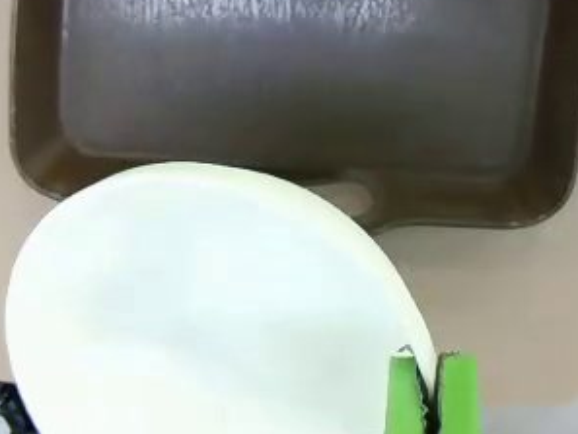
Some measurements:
Depth reading at the white bowl at column 211, row 327? It's about 17.0 centimeters away.
How do the point at column 316, row 250 and the point at column 86, row 405 compare, which is closer to the camera? I'd say the point at column 316, row 250.
What's the range from the camera to the point at column 238, row 250? 16.0 centimeters or so.
For this image, determine the depth of the point at column 115, row 394. Around 18.1 centimeters.
